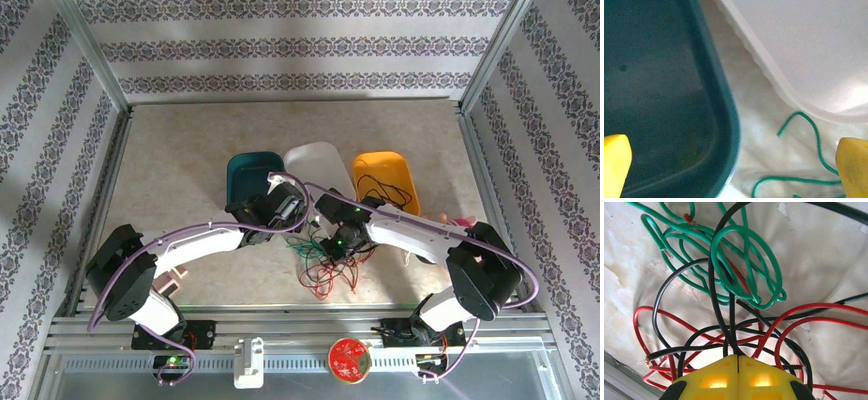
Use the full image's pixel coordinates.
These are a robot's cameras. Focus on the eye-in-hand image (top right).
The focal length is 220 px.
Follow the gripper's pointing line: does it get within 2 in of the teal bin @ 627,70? no
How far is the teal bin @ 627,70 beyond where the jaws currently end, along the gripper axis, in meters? 0.111 m
